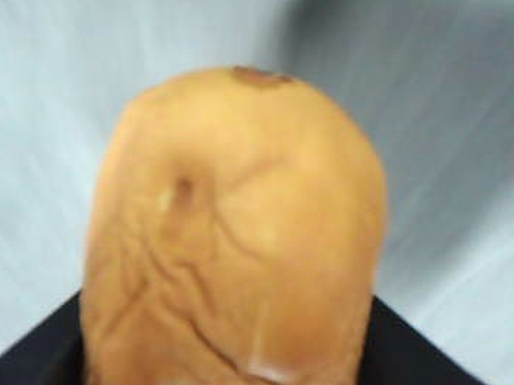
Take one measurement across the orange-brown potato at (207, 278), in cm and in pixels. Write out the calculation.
Physical span ~ 4.1 cm
Endpoints: (84, 278), (373, 278)
Span in the image = 373 - 84 = 289 px
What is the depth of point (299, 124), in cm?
9.1
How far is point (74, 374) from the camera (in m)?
0.097
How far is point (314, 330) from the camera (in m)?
0.085
